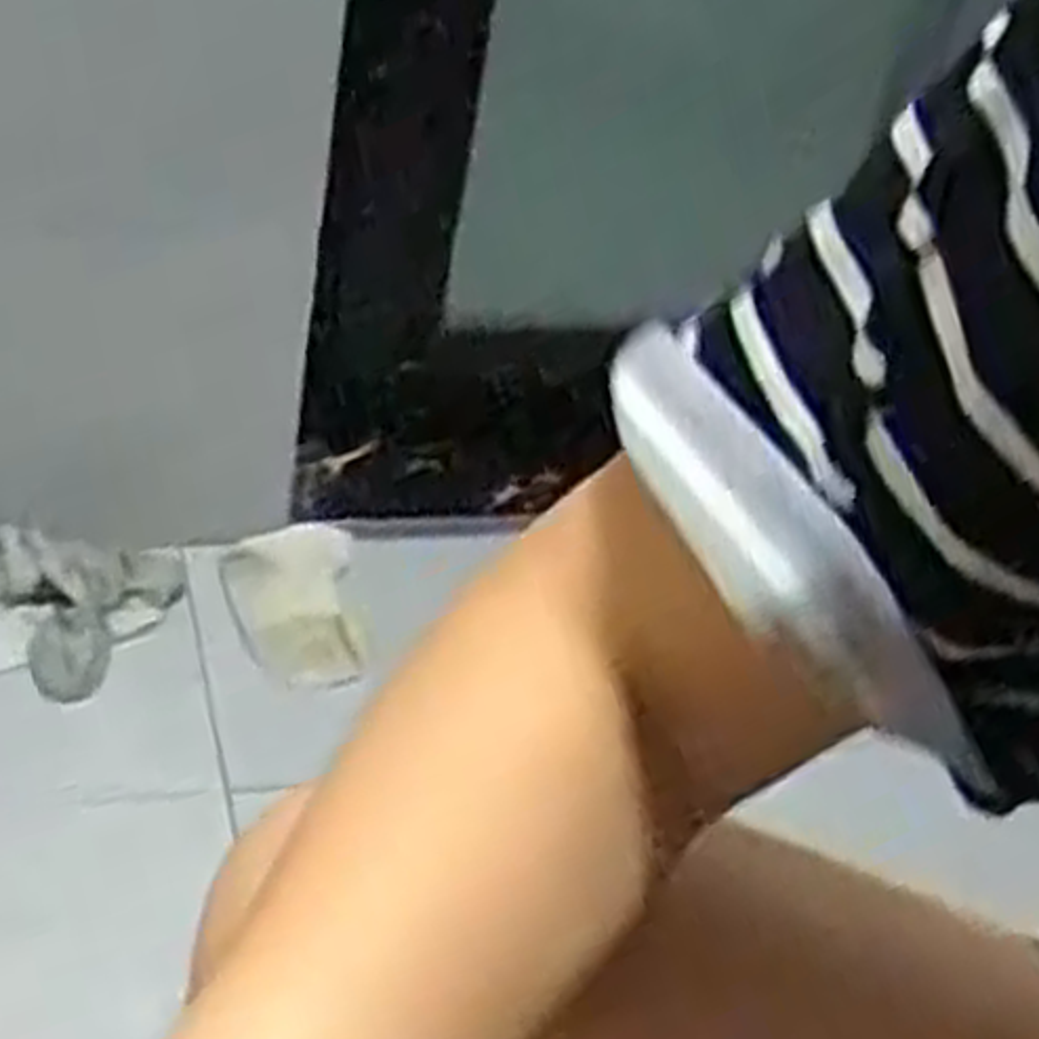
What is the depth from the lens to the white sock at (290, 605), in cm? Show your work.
Edge pixels: (294, 524), (294, 686)
True size parallel to the image plane: about 11.5 cm
Apparent size = 686 - 524 = 162 px
Focal length: about 1620 px
Depth = focal length * true size / apparent size = 1620 * 11.5 / 162 = 115.0 cm
